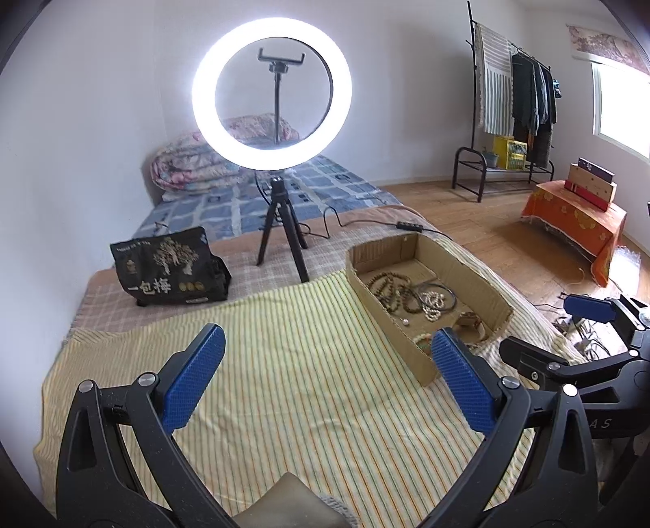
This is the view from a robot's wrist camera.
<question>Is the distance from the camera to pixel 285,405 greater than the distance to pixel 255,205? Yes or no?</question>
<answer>no</answer>
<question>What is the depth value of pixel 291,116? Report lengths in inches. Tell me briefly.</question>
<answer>I'd estimate 57.3 inches.</answer>
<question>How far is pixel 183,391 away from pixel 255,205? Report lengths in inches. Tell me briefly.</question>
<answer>Straight line: 34.2 inches.</answer>
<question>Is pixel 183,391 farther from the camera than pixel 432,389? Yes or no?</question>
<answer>no</answer>
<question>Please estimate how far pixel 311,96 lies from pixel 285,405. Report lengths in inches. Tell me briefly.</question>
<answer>About 66.7 inches, straight-line.</answer>
